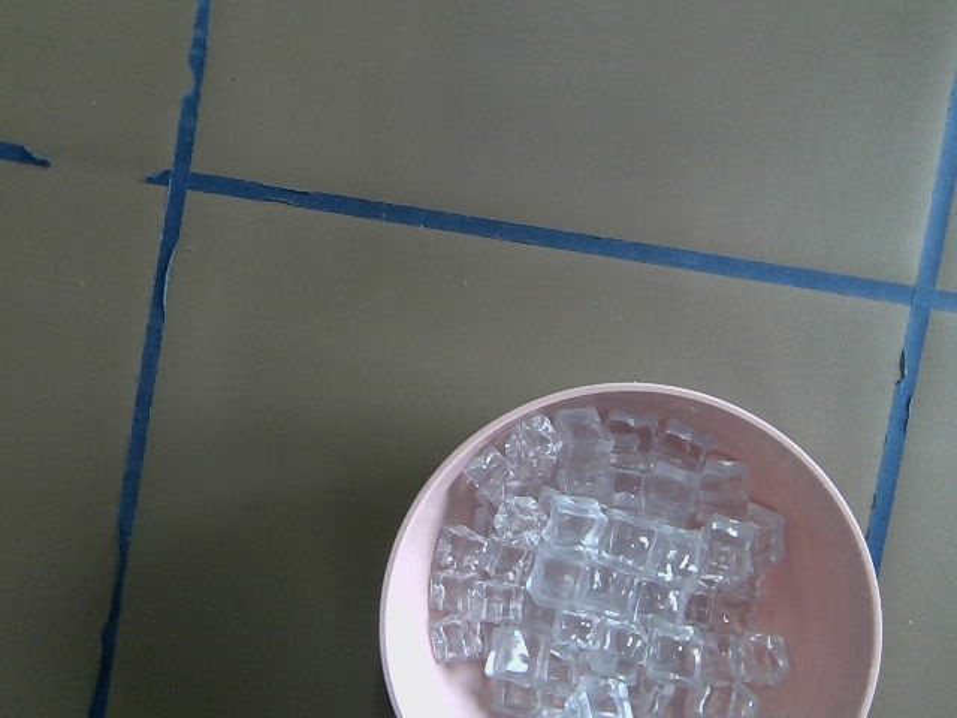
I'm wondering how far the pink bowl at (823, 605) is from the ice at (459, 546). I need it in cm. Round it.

Roughly 17 cm in a straight line.

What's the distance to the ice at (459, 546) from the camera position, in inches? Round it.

Roughly 13 in.

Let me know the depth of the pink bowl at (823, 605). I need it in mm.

It's roughly 305 mm from the lens.

